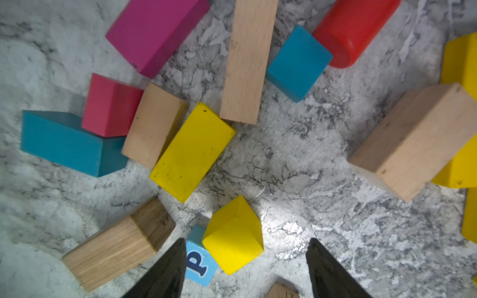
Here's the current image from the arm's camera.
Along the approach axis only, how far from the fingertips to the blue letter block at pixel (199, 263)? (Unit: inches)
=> About 0.4 inches.
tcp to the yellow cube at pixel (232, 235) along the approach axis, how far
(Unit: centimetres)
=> 0.7 centimetres from the fingertips.
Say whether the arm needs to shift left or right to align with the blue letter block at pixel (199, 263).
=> Should be left.
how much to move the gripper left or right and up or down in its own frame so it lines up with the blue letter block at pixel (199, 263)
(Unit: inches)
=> Shift 1.3 inches left and 1.3 inches down.
